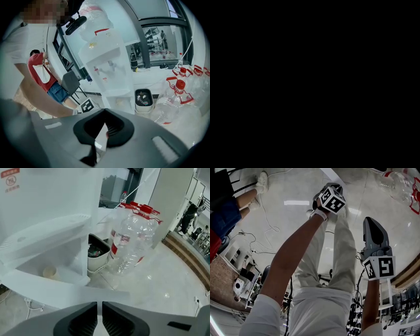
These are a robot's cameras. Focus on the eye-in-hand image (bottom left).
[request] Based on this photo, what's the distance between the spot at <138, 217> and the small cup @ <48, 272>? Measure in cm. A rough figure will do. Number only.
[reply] 57
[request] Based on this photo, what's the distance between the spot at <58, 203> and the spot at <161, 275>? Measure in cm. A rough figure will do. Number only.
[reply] 106
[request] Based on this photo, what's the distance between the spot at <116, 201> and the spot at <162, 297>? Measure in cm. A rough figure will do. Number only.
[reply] 150
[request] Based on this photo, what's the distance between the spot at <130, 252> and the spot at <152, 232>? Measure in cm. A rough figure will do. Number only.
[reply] 18
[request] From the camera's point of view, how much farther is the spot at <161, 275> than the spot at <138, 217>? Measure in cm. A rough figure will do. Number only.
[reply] 37
